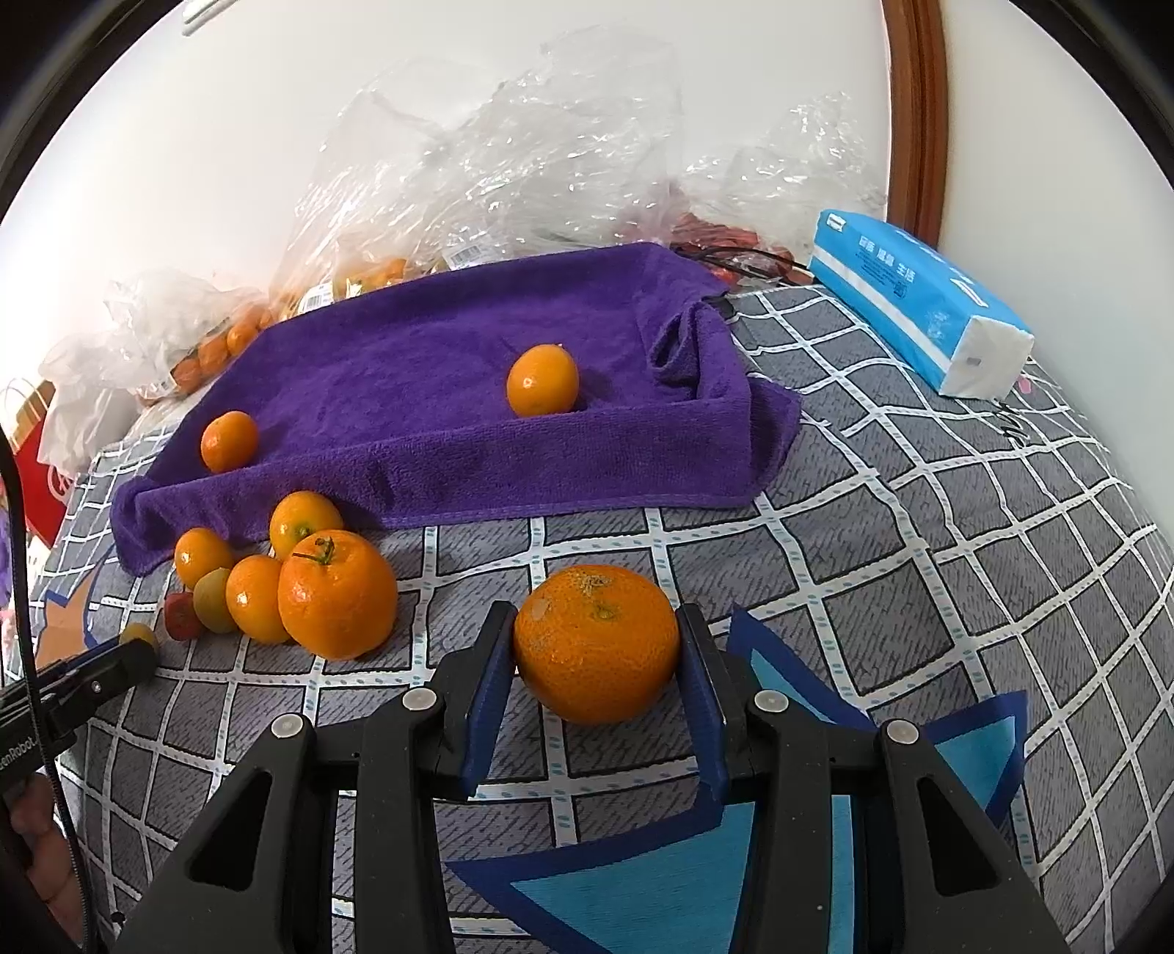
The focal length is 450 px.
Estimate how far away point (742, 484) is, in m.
0.156
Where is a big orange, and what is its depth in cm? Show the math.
Location: (596, 641)
Edge pixels: (513, 644), (679, 644)
Size in the image = 679 − 513 = 166 px
Actual size ≈ 3.7 cm
Depth = focal length × actual size / size in the image = 450 × 3.7 / 166 = 10.0 cm
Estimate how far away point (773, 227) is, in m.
0.330
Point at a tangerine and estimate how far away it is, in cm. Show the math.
Location: (544, 379)
Edge pixels: (507, 380), (578, 380)
Size in the image = 578 − 507 = 71 px
Actual size ≈ 3.1 cm
Depth = focal length × actual size / size in the image = 450 × 3.1 / 71 = 19.6 cm
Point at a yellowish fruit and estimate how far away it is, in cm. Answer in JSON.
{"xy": [213, 614], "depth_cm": 13.0}
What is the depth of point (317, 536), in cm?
12.7
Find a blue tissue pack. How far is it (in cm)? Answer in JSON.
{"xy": [935, 316], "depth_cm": 17.6}
